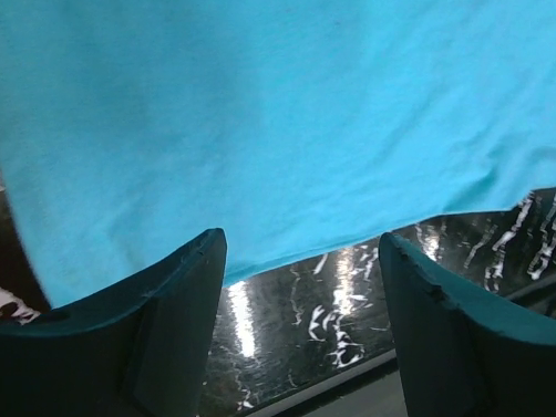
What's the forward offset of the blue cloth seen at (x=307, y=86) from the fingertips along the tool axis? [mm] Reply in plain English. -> In the pointing direction, the distance still to close between the jaws and the blue cloth seen at (x=307, y=86) is 87 mm.
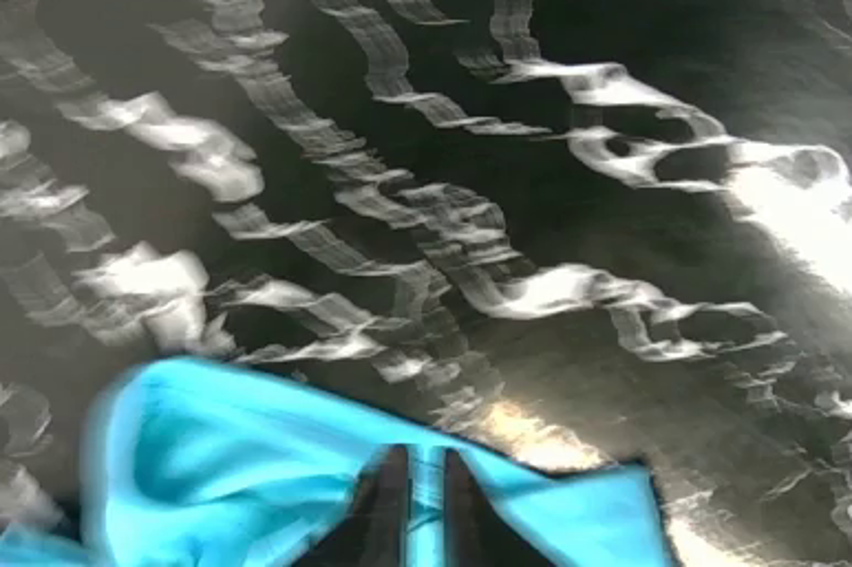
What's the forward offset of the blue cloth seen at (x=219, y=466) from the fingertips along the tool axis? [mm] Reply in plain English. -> In the pointing direction, the distance still to close between the jaws and the blue cloth seen at (x=219, y=466) is 83 mm.
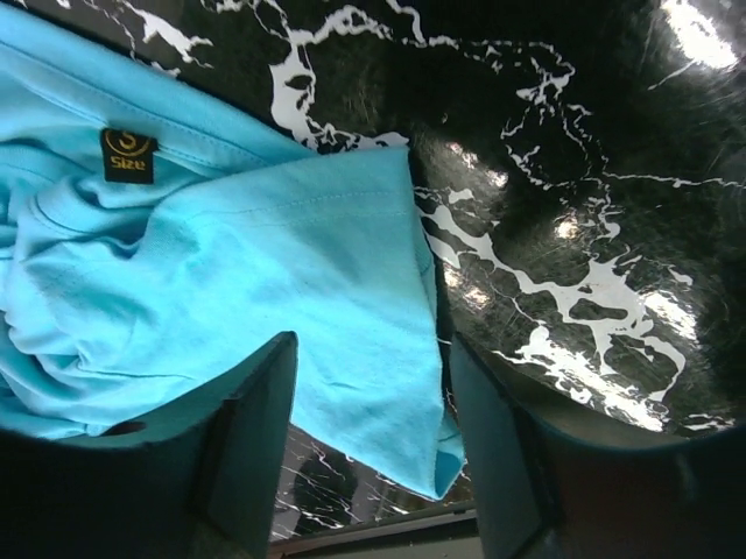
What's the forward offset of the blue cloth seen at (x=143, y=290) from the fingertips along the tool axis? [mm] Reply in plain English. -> In the pointing direction, the distance still to close between the jaws and the blue cloth seen at (x=143, y=290) is 38 mm.
